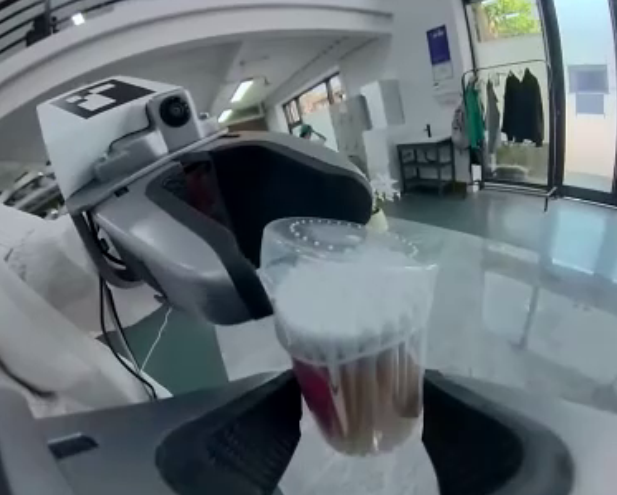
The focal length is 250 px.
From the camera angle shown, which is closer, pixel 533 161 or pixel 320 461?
pixel 320 461

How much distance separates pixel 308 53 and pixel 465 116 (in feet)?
10.064

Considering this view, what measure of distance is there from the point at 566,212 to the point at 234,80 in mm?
4972

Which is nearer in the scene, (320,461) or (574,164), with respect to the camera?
(320,461)

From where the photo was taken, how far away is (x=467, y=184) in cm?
267.0

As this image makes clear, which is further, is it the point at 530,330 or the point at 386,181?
the point at 386,181

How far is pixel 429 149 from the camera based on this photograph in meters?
2.852

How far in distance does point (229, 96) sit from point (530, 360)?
550.4 centimetres

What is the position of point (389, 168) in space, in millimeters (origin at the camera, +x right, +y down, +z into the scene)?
(1086, -1110, 3231)

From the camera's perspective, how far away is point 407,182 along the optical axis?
3.301m

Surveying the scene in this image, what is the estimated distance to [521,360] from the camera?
0.845 ft

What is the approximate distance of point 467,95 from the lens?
2100 mm

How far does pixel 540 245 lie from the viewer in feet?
4.608

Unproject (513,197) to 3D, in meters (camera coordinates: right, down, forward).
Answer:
(2.285, -0.590, 2.203)

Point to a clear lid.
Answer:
[341,247]

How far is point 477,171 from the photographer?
2.583m

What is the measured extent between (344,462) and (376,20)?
13.262 feet

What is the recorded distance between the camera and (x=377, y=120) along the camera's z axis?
3.264 m
